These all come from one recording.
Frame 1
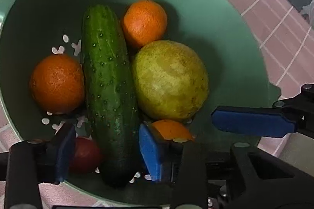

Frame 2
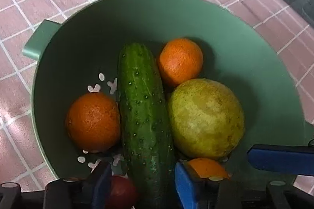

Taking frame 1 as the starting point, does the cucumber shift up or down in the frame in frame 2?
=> down
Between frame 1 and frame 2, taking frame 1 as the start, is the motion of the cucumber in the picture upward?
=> no
